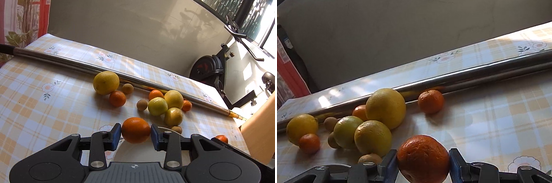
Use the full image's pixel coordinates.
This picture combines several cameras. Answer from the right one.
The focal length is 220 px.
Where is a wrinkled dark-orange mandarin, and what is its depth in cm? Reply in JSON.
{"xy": [423, 162], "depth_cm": 12.0}
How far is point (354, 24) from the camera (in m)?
1.438
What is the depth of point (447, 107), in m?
0.299
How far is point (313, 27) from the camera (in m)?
1.481
